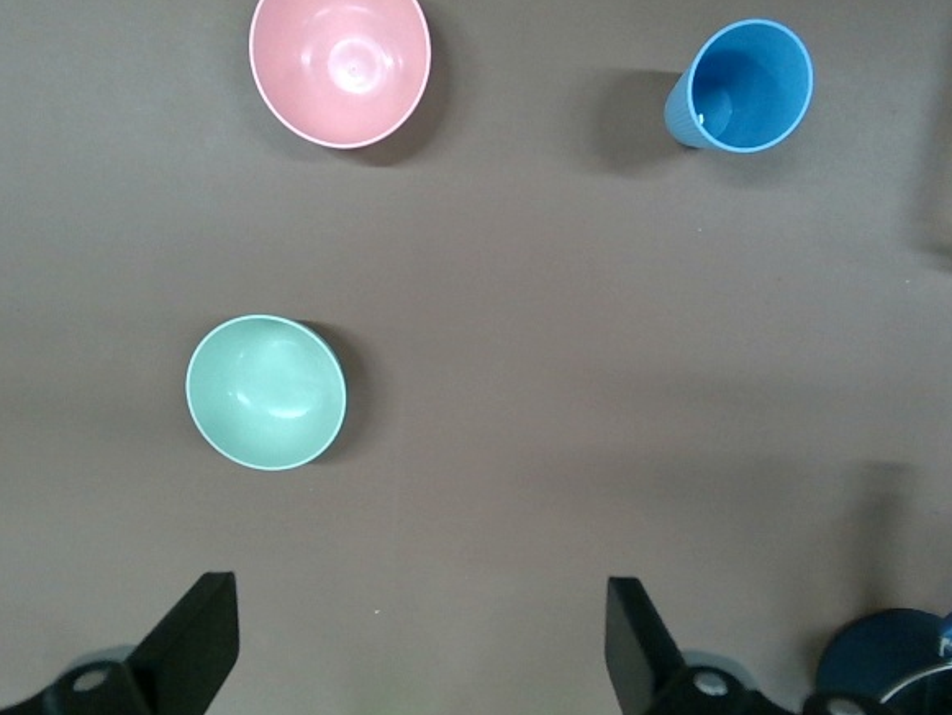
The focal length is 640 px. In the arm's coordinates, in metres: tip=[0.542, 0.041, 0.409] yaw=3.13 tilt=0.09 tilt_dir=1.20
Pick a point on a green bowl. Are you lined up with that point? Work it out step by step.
Green bowl: pixel (262, 381)
Going straight down, the gripper lands at: (467, 334)
Error right in the image ≈ -0.186 m
Error up in the image ≈ -0.041 m
Image right, in the arm's axes = (cos(yaw), sin(yaw)) = (cos(3.13), sin(3.13)) = (-1.000, 0.012)
Image up, in the arm's axes = (-sin(yaw), cos(yaw)) = (-0.012, -1.000)
Move = error right · image right + error up · image up = -0.186 · (-1.000, 0.012) + (-0.041) · (-0.012, -1.000) = (0.186, 0.039) m
New position = tip + move = (0.542, 0.041) + (0.186, 0.039) = (0.728, 0.080) m
Distance to move = √(0.186² + 0.039²) = 0.190 m
Lined up (within 0.02 m)? 0.190 ≥ 0.02, so no
